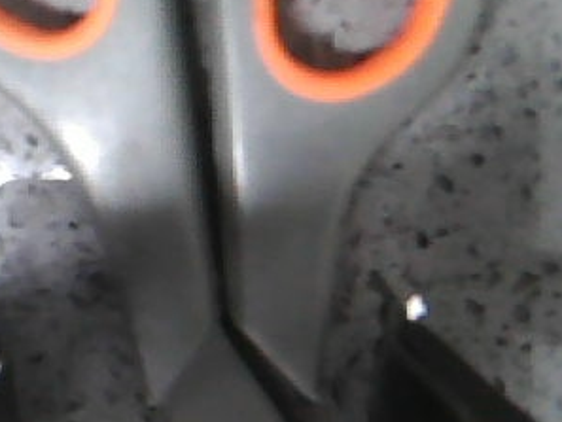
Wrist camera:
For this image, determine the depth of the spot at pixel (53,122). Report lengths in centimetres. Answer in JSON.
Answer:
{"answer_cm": 11}
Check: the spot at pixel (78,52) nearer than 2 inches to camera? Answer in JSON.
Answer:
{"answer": false}
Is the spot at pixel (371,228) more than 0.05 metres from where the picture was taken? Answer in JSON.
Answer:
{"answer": true}
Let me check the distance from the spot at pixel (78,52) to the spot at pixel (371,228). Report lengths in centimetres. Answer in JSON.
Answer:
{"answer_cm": 5}
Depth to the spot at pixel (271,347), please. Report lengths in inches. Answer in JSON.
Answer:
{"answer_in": 5}
